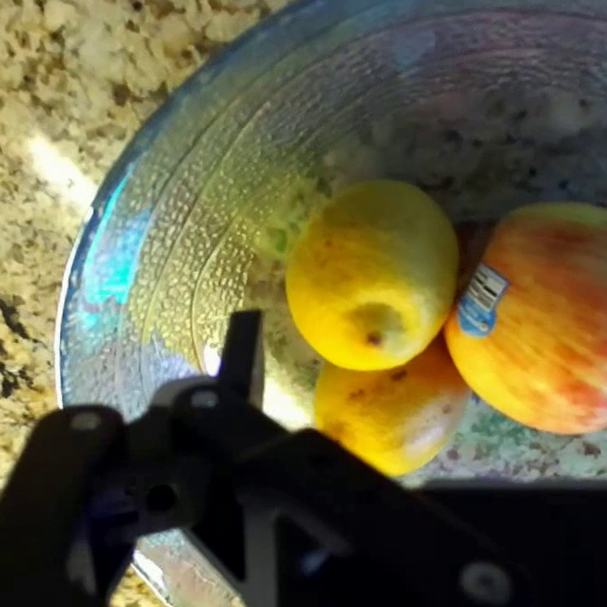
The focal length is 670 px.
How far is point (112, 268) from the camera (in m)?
0.203
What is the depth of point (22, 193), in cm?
29.7
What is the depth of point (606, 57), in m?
0.238
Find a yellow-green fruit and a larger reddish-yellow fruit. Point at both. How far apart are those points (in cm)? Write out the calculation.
Yellow-green fruit: pixel (373, 263), depth ≈ 21.1 cm
Larger reddish-yellow fruit: pixel (578, 269), depth ≈ 20.8 cm
Gap in the image plane ≈ 6.4 cm
Depth gap = 21.1 − 20.8 = 0.3 cm
Distance = √(gap in the image plane² + depth gap²) = √(6.4² + 0.3²) = 6.4 cm
